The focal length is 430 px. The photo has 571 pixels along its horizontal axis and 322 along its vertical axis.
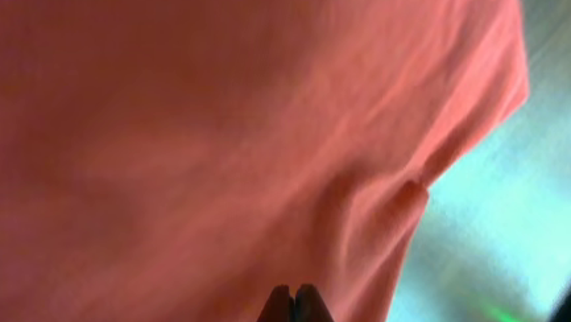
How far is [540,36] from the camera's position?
0.265 meters

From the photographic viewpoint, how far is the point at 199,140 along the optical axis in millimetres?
149

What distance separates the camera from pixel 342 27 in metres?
0.169

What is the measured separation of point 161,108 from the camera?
13.8cm

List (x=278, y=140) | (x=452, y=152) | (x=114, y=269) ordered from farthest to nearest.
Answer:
(x=452, y=152) → (x=278, y=140) → (x=114, y=269)

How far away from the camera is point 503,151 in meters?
0.277

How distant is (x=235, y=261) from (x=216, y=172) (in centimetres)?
4.1

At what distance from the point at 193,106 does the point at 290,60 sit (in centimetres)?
4.1

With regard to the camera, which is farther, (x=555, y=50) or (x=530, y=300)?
(x=530, y=300)

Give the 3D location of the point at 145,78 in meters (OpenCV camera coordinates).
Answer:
(-0.043, -0.026, 0.133)

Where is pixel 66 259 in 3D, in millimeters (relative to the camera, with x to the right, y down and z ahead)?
(-68, 31, 136)

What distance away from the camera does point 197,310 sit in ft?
0.555

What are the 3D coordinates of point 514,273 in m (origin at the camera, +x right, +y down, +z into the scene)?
(0.188, 0.092, 0.344)

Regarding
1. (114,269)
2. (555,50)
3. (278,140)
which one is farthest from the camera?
(555,50)

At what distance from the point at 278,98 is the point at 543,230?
0.306 metres

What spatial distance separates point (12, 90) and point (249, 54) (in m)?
0.072

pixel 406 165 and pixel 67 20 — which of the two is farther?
pixel 406 165

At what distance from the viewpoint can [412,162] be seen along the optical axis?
0.711ft

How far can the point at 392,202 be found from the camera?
217mm

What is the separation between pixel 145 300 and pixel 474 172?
0.671 feet

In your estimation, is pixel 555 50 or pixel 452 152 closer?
pixel 452 152

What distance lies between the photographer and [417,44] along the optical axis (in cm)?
19.5

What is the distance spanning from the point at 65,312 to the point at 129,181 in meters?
0.047
